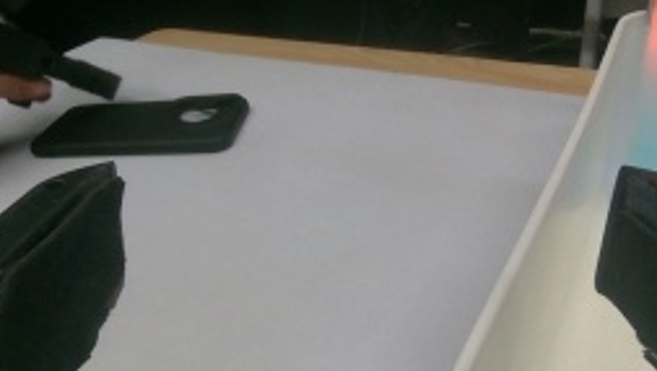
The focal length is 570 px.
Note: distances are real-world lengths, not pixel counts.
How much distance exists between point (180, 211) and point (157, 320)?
0.299ft

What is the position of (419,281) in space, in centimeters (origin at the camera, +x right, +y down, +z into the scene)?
(4.4, 4.6, 27.7)

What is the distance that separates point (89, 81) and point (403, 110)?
25.3 centimetres

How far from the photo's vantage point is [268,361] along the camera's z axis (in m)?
0.246

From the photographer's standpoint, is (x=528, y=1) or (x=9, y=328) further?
(x=528, y=1)

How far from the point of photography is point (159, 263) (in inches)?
12.10

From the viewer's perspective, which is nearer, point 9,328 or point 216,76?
point 9,328

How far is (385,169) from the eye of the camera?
36.4 centimetres

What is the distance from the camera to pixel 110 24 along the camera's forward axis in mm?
1417

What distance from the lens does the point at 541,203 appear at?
0.539 feet

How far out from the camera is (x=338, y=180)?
0.357m

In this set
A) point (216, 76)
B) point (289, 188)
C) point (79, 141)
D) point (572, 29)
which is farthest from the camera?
point (572, 29)

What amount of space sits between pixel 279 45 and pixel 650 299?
58.5 centimetres

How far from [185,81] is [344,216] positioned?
0.891 feet

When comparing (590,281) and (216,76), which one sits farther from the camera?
(216,76)

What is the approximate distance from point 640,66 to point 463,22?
1909mm

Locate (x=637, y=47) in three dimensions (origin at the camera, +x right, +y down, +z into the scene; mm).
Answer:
(153, -69, 284)

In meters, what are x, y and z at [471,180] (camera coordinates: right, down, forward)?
(0.085, -0.003, 0.343)

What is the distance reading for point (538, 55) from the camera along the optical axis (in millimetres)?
1911

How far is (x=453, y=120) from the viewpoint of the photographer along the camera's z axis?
0.409 meters

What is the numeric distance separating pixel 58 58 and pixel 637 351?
40.2 centimetres

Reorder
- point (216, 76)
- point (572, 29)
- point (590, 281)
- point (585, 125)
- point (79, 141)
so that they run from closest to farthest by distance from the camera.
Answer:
point (585, 125) → point (590, 281) → point (79, 141) → point (216, 76) → point (572, 29)

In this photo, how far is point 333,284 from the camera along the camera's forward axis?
0.282 m
